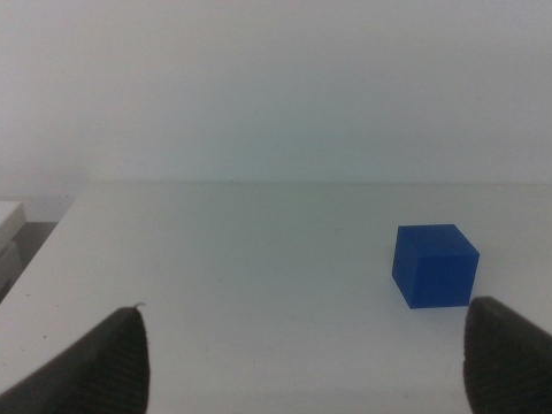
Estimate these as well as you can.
<question>Would you say the blue cube is less than 20 centimeters from the gripper's fingertips?</question>
<answer>nope</answer>
